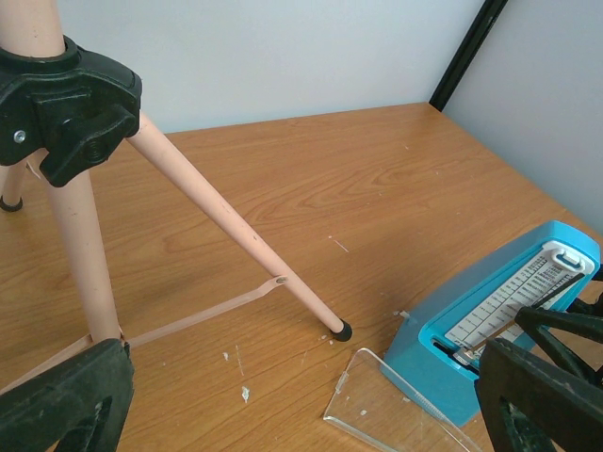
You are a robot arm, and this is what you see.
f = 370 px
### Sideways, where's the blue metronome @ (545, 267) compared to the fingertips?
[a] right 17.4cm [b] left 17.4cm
[a]

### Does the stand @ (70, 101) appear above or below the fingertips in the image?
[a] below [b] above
[b]

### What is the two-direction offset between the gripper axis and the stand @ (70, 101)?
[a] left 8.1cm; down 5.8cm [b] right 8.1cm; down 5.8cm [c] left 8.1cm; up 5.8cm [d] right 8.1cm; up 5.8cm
[c]

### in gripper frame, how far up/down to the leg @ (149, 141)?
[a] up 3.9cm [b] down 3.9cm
[a]

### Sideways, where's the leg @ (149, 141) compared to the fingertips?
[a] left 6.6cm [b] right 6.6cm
[a]

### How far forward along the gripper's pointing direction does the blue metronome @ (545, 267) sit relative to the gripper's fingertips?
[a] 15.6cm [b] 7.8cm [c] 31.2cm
[a]

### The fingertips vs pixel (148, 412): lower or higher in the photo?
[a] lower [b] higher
[b]

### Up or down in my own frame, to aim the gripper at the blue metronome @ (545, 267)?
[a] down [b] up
[a]

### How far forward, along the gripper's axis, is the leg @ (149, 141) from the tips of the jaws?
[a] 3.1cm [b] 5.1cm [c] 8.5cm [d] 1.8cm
[c]

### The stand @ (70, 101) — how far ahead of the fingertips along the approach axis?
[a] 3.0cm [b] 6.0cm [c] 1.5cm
[b]

